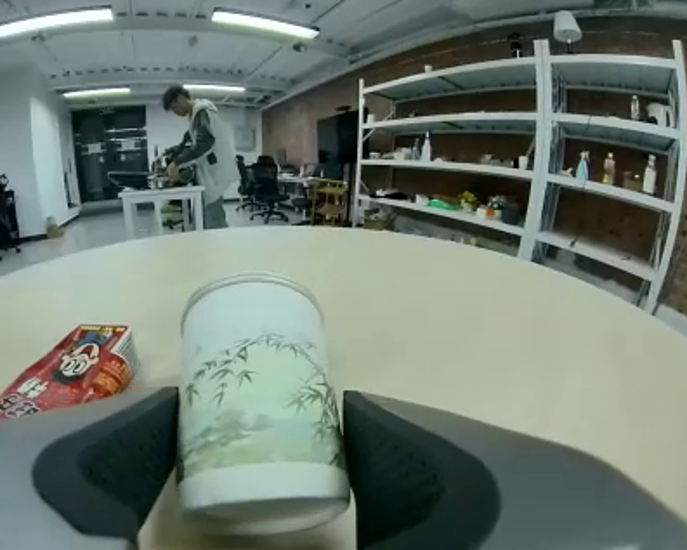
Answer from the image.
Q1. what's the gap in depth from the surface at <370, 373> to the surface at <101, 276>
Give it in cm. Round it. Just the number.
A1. 6

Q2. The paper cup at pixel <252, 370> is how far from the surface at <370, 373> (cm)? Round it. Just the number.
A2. 11

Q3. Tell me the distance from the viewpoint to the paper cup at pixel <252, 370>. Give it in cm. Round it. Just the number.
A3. 8

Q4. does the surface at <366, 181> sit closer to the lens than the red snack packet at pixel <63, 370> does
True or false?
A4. false

